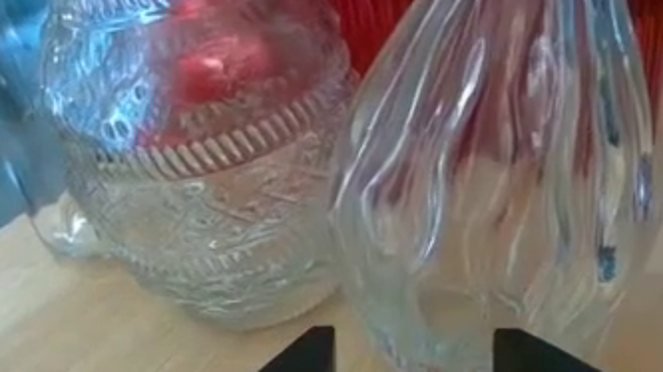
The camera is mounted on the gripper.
What depth does the camera see the point at [421, 32] at in centimetres? A rough figure will do. Roughly 11 centimetres from the viewpoint.
From the point at [544, 2], how far is the point at [26, 80] in centimetres? A rough figure will do. They're about 12 centimetres apart.
Looking at this photo, what's the depth of the point at [26, 80] in centimetres? A rough figure will do. That's 16 centimetres.
please estimate depth for the point at [204, 323]
I need it in centimetres. A rough figure will do. I'd estimate 17 centimetres.
Give me the range from the camera to the point at [448, 172]. I need it in centimetres. A rough figure will do. Maybe 11 centimetres.
